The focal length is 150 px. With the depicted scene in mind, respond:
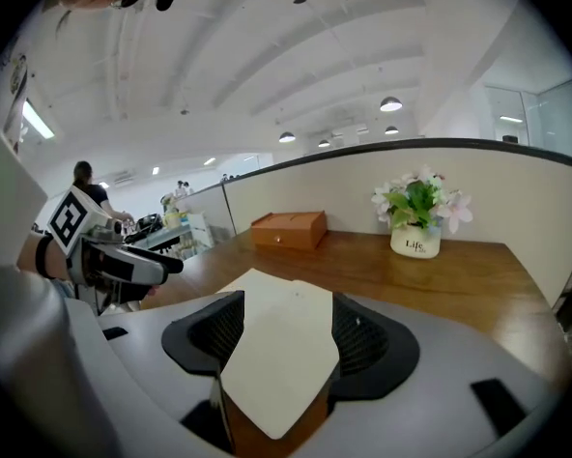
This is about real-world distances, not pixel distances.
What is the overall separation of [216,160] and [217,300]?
237.11 inches

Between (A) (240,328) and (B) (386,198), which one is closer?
(A) (240,328)

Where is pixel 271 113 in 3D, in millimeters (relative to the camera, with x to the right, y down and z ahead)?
(-455, -3667, 3831)

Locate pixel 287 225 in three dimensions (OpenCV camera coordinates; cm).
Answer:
(0.5, -1.1, 45.6)

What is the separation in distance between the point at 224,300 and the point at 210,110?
4736 millimetres

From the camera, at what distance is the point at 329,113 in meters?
4.061

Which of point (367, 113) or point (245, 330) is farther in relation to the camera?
point (367, 113)

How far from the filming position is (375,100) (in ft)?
9.859

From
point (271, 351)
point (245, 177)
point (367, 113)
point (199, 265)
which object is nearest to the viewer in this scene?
point (271, 351)

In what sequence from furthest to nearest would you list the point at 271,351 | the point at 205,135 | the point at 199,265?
1. the point at 205,135
2. the point at 199,265
3. the point at 271,351

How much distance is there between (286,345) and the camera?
0.167 metres

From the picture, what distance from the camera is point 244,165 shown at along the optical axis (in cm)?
496.8

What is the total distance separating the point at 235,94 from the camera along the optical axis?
2694 millimetres

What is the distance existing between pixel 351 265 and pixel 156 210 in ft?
19.395

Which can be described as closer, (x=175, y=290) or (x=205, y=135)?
(x=175, y=290)

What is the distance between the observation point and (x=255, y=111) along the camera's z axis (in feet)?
11.735

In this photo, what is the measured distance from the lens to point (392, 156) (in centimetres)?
31.2

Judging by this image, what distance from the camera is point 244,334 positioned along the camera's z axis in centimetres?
19.3

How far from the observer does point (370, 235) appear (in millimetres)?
419

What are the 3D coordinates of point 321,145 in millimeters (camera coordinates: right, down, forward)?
(1460, -3444, 5365)

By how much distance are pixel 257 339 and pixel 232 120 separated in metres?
4.956

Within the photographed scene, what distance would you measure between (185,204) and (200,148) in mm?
2937

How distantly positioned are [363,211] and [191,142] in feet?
14.808
